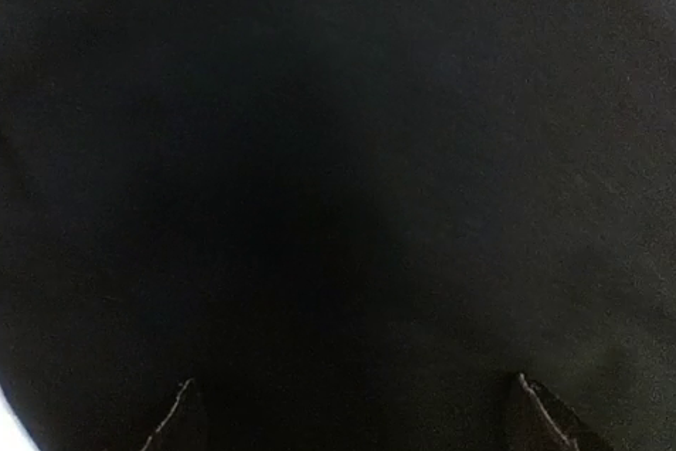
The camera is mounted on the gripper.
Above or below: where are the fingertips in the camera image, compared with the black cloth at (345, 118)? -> Below.
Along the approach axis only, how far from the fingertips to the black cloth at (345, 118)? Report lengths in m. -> 0.039 m.
